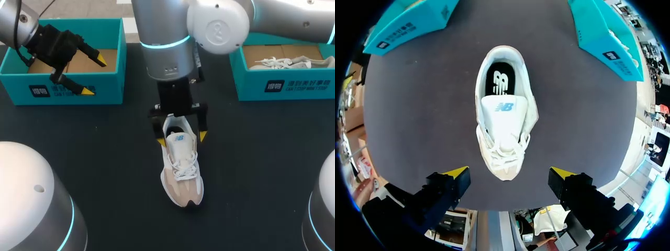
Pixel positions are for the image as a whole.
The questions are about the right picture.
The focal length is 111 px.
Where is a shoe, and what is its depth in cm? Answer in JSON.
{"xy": [503, 126], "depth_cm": 17.6}
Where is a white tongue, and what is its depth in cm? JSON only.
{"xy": [503, 112], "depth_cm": 16.5}
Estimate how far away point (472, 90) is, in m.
0.237
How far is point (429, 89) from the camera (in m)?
0.218
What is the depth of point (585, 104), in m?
0.284
